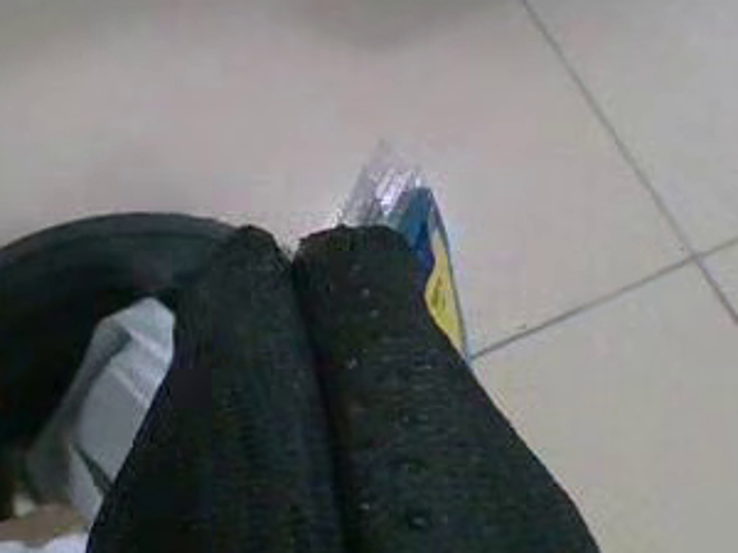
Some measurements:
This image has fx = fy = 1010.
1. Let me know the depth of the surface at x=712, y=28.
88.5 cm
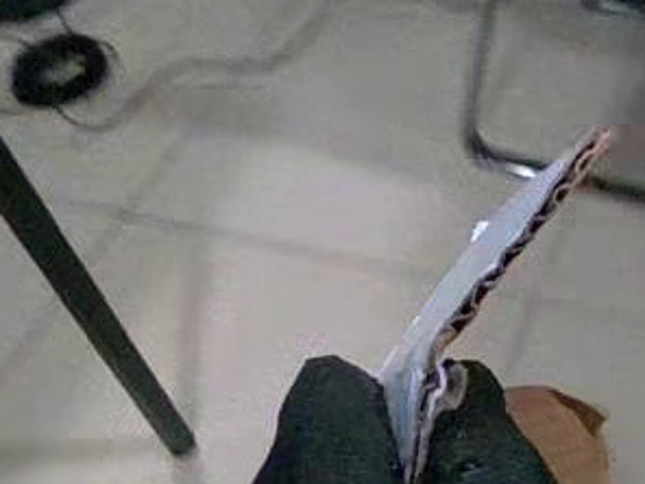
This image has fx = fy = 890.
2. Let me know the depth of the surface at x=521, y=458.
7.1 cm
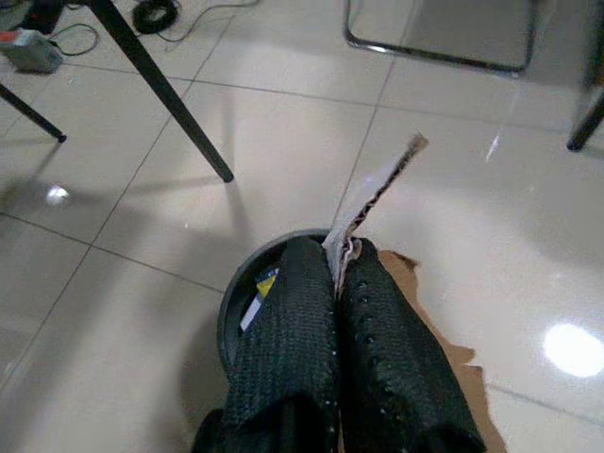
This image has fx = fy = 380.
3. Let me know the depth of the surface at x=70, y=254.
89.6 cm
